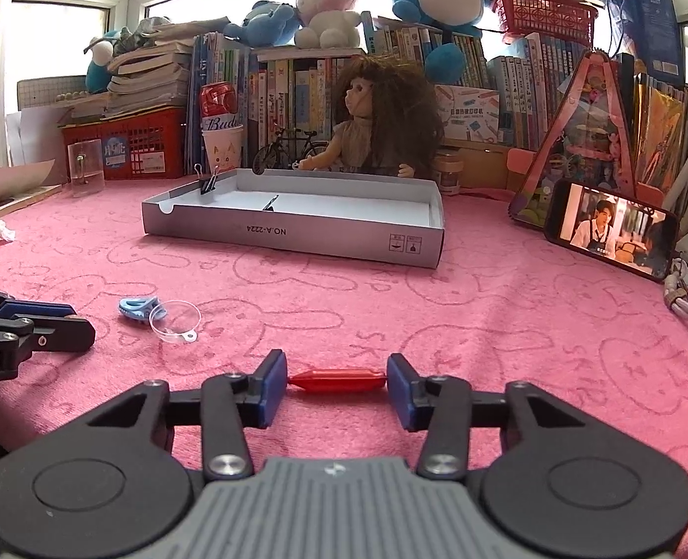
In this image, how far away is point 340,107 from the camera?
1.891 ft

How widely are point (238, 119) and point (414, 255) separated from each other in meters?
0.487

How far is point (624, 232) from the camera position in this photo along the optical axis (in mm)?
327

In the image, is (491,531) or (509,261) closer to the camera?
(491,531)

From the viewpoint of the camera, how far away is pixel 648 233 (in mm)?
305

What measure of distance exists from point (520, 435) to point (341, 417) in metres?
0.103

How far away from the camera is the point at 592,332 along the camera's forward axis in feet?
0.711

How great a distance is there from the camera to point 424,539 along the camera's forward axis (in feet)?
0.133

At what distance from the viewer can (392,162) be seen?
0.526 meters

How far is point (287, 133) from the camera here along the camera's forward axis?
66.8cm

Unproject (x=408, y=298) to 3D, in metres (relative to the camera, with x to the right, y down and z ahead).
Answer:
(0.045, 0.013, 0.257)

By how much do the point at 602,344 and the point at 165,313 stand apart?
289 millimetres

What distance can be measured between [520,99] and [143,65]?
2.427ft

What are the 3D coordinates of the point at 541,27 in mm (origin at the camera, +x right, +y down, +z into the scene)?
(378, -472, 499)

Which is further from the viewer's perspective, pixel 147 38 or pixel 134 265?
pixel 147 38

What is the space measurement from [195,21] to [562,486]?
855mm

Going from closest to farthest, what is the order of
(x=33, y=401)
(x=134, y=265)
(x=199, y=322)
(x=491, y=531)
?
1. (x=491, y=531)
2. (x=33, y=401)
3. (x=199, y=322)
4. (x=134, y=265)

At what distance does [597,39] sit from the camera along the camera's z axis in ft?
1.644

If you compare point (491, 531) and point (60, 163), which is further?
point (60, 163)

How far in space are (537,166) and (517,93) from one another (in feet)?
0.785

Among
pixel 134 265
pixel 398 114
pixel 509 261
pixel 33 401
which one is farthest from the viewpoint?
pixel 398 114

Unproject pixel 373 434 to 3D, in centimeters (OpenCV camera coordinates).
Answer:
(1.3, 6.6, 14.7)

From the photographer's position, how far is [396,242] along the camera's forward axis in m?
0.301
